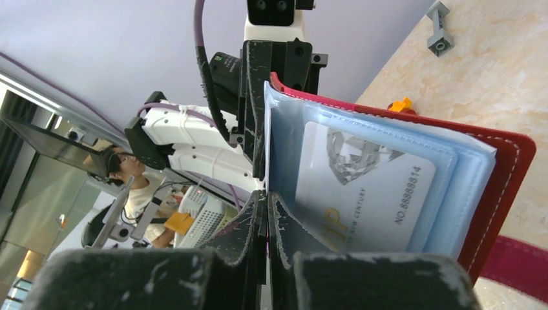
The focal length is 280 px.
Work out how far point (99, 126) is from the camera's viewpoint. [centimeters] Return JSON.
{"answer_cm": 76.7}
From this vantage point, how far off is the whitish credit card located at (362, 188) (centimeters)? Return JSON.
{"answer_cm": 12.5}
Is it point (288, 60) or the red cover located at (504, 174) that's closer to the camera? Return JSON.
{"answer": "red cover located at (504, 174)"}
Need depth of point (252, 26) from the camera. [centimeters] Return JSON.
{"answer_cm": 25.3}
